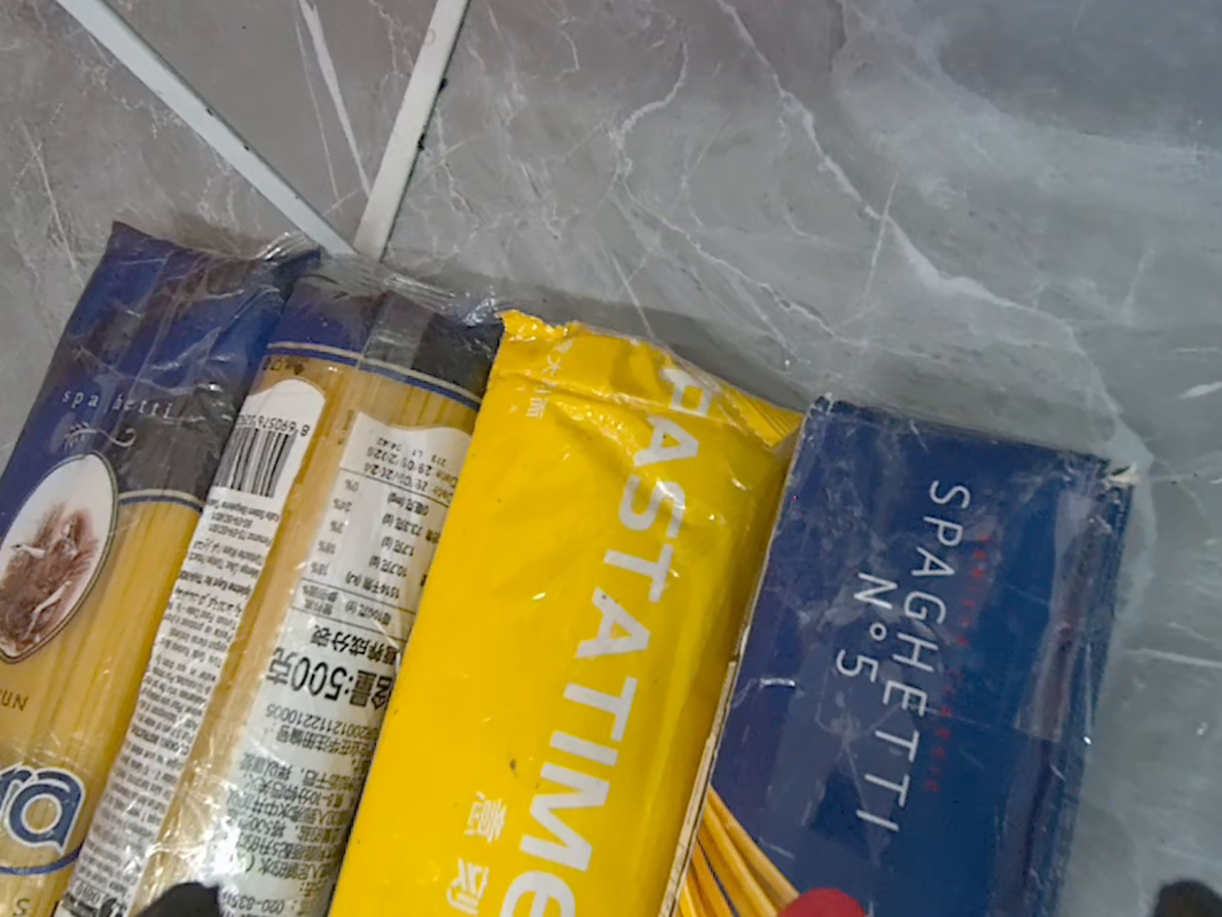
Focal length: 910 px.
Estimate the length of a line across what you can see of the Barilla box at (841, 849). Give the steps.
Actual size ≈ 7.1 cm
Edges: (692, 817), (1056, 895)
Apparent size = √((1056 - 692)² + (895 - 817)²) = 372 px
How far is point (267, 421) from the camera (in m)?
0.247
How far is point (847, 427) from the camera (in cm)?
20.7
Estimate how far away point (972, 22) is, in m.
0.278
